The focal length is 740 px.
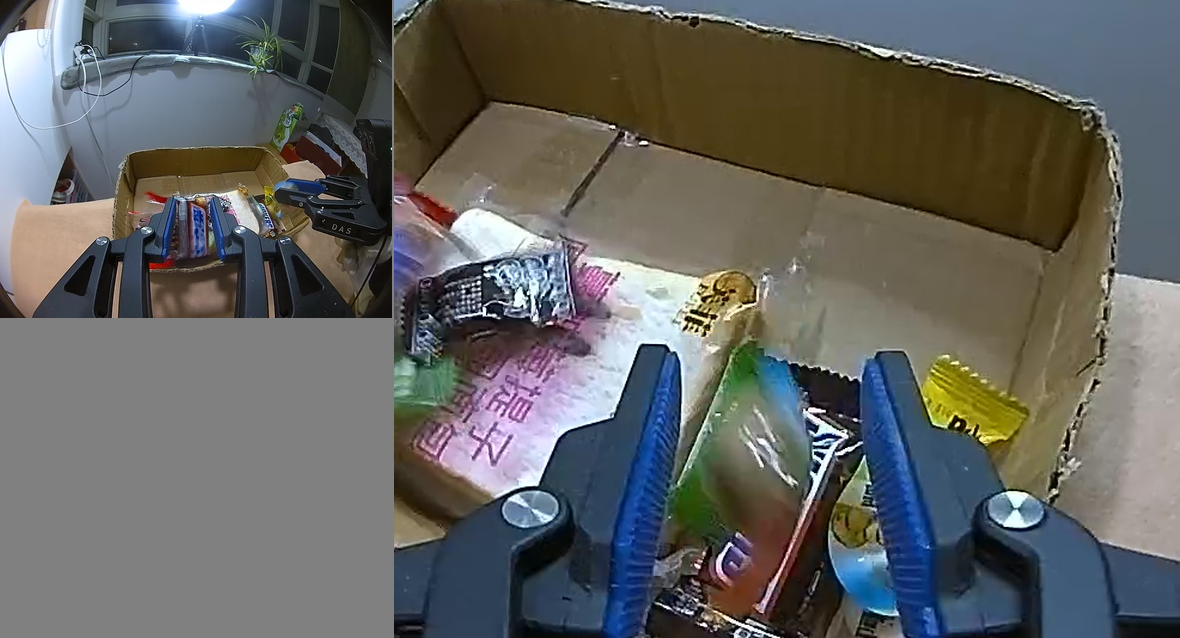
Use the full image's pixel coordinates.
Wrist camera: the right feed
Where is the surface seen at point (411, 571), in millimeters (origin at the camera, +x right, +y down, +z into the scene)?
(-43, 31, 75)

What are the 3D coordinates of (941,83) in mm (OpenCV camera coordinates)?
(44, -66, 199)

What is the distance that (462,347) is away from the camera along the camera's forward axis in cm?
18.4

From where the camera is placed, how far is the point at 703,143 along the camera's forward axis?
0.26 metres

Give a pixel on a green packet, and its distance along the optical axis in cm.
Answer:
(748, 469), 17.1 cm

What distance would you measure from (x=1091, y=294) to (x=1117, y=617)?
0.357ft

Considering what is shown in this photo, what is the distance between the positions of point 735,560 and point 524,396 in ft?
0.22

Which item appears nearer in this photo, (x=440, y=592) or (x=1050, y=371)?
(x=440, y=592)

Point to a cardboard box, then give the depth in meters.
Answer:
[760, 63], 0.221 meters

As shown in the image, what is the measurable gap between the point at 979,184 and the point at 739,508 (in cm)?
12.3

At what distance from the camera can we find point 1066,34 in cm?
57.1

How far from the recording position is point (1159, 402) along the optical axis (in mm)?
207

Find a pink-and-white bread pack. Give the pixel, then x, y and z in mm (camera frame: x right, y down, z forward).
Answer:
(533,387), at (-64, 19, 180)

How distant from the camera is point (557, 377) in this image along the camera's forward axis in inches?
7.12

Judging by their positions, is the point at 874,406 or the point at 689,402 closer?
the point at 874,406

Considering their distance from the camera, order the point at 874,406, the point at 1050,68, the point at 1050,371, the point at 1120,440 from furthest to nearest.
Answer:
the point at 1050,68 > the point at 1120,440 > the point at 1050,371 > the point at 874,406

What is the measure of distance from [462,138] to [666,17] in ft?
0.40

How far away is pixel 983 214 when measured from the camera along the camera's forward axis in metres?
0.23

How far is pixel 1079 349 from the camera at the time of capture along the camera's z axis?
158 mm

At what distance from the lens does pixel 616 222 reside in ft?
0.84
